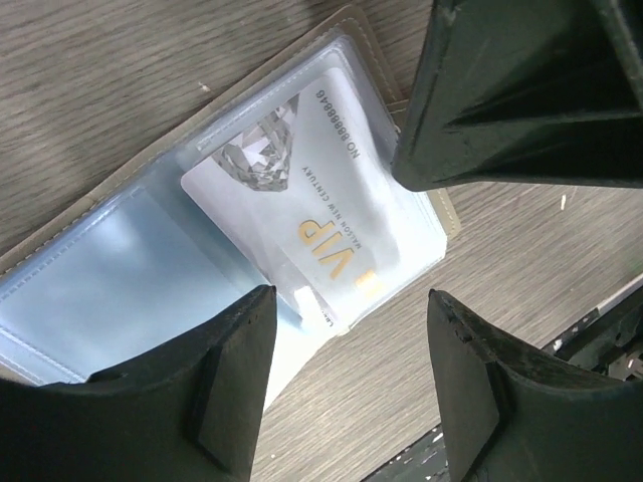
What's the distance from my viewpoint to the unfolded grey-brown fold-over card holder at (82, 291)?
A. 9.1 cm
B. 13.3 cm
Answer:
B
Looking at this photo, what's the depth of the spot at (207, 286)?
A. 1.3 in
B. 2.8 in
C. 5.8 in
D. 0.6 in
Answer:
C
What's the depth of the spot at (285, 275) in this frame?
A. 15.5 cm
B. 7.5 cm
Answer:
A
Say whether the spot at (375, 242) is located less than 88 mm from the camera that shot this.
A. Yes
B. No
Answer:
B
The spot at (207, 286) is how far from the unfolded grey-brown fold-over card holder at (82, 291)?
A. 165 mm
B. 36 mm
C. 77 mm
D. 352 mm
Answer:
B
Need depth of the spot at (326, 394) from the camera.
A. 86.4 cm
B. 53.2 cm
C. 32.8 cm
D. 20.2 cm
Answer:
D
